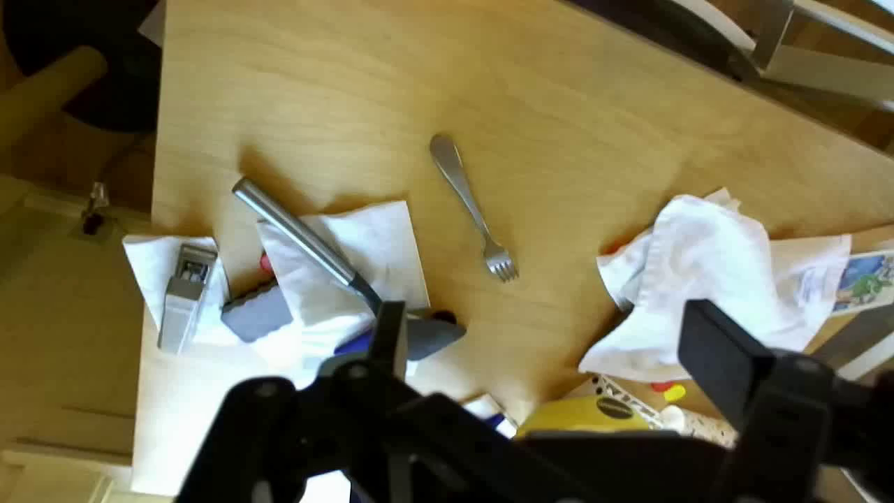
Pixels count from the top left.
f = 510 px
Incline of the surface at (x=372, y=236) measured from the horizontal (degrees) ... 5 deg
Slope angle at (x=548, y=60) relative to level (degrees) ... 0 deg
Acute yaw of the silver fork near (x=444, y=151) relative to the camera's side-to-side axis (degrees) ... 65 deg
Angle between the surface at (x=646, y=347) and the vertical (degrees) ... 68 deg
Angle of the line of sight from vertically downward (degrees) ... 37 deg
